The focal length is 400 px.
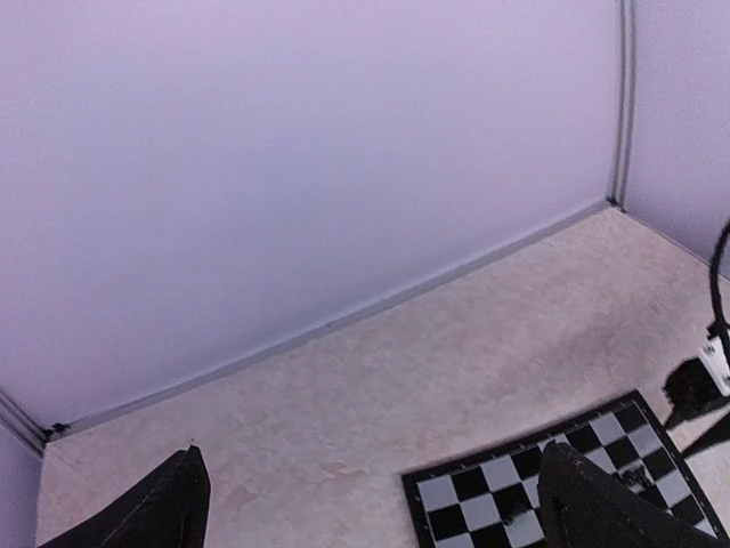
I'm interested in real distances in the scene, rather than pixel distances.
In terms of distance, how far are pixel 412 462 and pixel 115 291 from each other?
0.42 metres

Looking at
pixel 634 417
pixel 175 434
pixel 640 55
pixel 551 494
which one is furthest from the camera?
pixel 640 55

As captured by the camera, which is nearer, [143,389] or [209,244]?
[209,244]

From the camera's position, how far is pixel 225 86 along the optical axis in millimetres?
391

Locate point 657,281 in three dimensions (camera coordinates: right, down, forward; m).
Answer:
(0.453, 0.010, 0.515)

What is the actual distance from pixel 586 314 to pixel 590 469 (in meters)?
0.50

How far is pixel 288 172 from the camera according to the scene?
473mm

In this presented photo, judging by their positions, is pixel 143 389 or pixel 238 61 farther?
pixel 143 389

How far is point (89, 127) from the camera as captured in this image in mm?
349

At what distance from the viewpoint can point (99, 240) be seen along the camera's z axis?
0.42 m

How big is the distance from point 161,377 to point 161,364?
2.5cm

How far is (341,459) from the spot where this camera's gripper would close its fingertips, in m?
0.35

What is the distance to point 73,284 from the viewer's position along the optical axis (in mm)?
426

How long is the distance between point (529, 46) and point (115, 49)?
0.55 metres

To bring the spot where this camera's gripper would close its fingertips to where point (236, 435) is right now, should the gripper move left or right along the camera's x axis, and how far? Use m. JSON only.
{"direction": "left", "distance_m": 0.161}

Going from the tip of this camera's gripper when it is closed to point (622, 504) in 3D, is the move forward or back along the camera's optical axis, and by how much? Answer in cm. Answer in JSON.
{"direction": "back", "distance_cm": 3.5}

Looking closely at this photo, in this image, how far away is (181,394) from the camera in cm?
51.8

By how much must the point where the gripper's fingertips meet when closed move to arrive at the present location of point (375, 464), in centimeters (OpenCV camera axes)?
(0.9, 15.0, 30.3)

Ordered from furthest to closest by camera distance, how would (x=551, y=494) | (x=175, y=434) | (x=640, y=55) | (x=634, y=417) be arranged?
(x=640, y=55)
(x=175, y=434)
(x=634, y=417)
(x=551, y=494)

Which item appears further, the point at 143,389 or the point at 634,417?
the point at 143,389

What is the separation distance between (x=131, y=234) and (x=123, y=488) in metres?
0.33

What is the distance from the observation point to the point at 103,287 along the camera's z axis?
445 mm

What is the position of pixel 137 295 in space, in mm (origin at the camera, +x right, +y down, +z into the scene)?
(-301, 27, 471)

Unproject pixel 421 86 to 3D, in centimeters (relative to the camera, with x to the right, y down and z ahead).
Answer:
(7.1, -24.2, 47.7)

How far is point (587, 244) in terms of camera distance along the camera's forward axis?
0.62 meters

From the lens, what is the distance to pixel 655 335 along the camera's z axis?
442 mm

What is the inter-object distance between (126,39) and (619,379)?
2.210 ft
